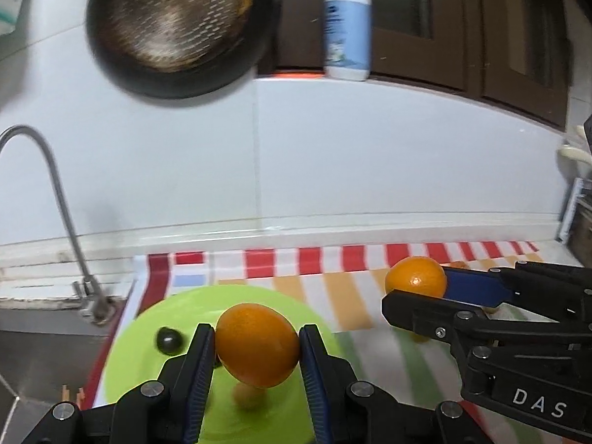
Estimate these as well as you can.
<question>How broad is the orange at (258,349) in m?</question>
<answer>0.035</answer>
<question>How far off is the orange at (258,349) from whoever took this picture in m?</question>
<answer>0.109</answer>
